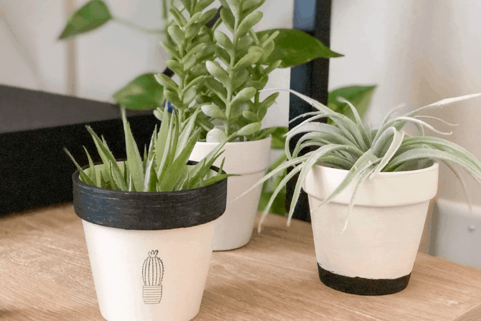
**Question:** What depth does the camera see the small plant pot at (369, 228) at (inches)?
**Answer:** approximately 20.2 inches

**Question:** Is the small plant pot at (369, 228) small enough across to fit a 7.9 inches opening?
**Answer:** yes

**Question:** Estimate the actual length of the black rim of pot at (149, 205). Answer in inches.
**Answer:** approximately 3.6 inches

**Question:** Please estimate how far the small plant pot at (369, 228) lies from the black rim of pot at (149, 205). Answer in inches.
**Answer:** approximately 6.1 inches

